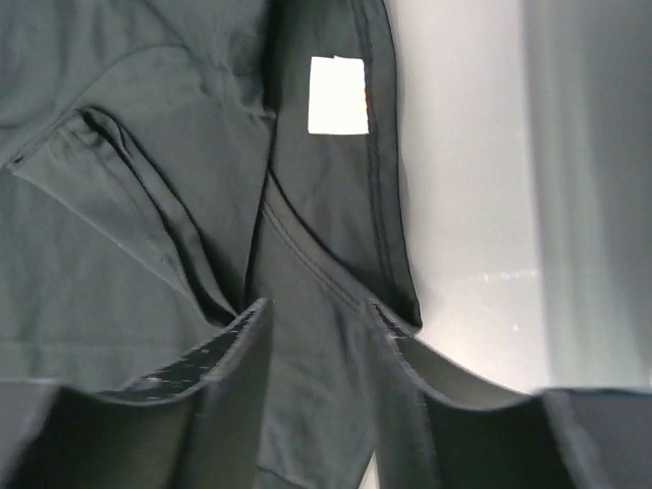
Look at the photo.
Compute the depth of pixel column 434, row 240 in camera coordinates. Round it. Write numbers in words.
Eighteen centimetres.

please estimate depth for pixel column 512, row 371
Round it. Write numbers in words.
Eighteen centimetres.

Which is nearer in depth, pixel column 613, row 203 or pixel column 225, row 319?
Pixel column 613, row 203.

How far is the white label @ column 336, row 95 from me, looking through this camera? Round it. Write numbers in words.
Seventeen centimetres.

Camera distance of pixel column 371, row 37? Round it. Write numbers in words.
Seventeen centimetres.

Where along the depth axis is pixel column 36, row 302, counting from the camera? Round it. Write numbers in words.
Twenty-six centimetres.

